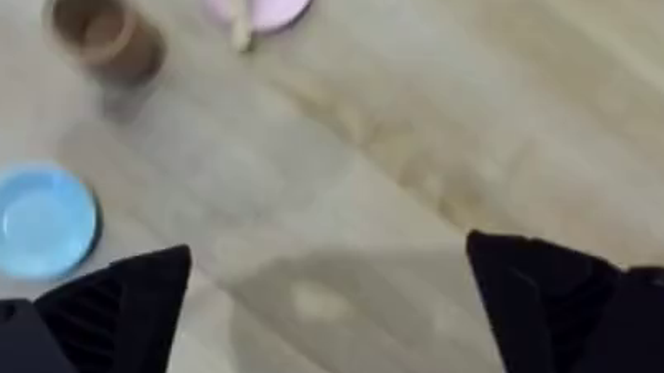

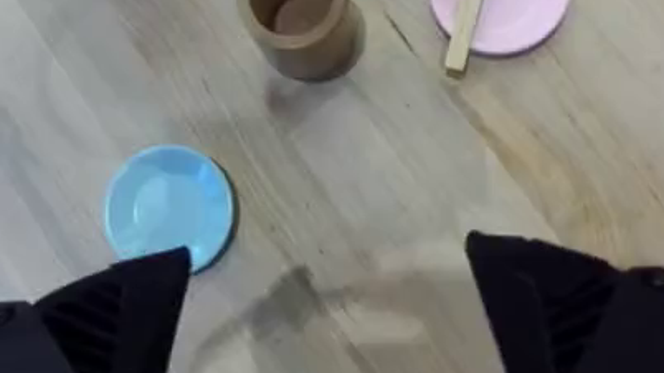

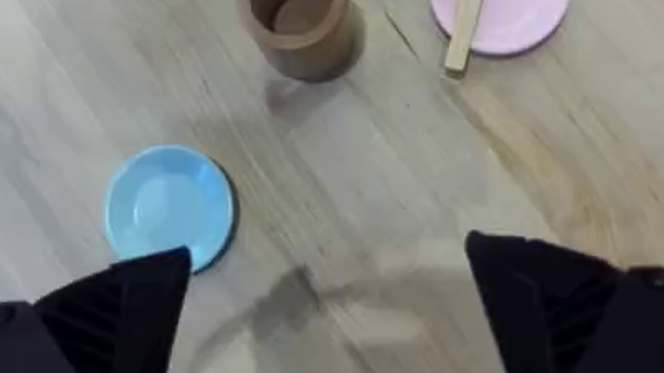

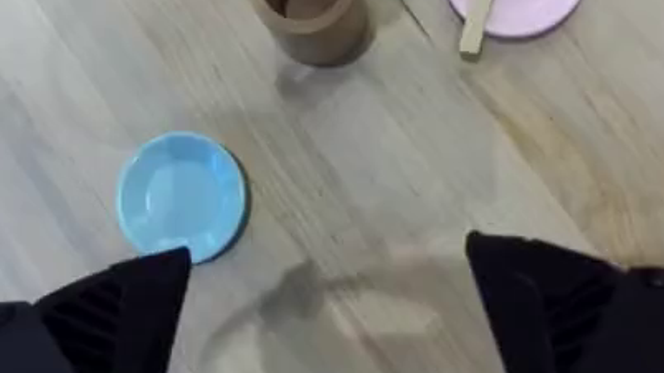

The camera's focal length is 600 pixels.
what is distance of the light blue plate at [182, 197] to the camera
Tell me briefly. Somewhere near 14.2 inches.
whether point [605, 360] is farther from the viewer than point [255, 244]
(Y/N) N
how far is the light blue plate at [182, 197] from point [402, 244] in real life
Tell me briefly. Around 5.3 inches.
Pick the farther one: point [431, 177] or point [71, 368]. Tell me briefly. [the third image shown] Point [431, 177], I'd say.
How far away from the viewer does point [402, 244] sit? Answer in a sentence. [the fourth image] Its depth is about 13.7 inches.
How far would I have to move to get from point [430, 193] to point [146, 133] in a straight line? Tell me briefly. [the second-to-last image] Around 7.0 inches.
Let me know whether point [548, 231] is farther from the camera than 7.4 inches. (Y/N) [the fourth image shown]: Y
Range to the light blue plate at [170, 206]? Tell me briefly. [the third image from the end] Maybe 14.3 inches.
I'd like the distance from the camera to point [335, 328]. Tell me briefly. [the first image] 16.4 inches from the camera.
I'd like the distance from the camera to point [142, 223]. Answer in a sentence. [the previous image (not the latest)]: It's 14.3 inches away.
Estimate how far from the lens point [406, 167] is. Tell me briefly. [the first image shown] 17.1 inches from the camera.
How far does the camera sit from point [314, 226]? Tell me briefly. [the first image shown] Depth: 16.7 inches.
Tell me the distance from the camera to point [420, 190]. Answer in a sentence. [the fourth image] It's roughly 13.7 inches from the lens.
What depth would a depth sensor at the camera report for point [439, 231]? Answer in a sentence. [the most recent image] It's roughly 13.6 inches from the lens.
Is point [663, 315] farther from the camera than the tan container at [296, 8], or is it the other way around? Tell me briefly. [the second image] The tan container at [296, 8].
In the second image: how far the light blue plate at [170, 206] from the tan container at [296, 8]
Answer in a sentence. I'd say 5.6 inches.
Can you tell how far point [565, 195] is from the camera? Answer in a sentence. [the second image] The camera is 13.5 inches from point [565, 195].
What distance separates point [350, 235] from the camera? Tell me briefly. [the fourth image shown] 13.8 inches from the camera.
